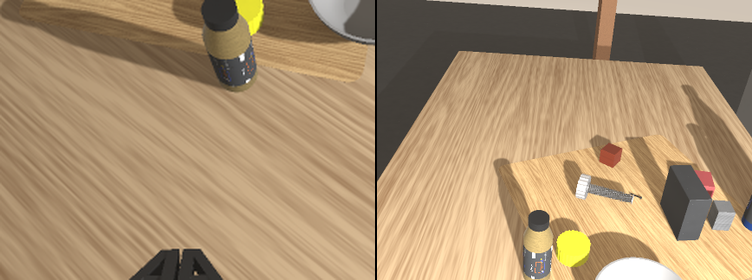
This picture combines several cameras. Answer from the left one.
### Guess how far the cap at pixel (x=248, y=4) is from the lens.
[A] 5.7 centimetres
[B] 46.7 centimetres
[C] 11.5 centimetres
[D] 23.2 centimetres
B

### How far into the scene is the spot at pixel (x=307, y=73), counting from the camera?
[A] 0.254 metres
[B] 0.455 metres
B

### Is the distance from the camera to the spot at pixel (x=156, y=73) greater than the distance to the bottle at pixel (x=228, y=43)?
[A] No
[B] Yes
B

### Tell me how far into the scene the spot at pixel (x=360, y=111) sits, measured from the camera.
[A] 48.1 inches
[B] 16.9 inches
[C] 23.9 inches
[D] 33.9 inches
B

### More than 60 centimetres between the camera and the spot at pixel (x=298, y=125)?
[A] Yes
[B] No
B

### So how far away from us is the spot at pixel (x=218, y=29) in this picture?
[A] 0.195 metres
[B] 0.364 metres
B

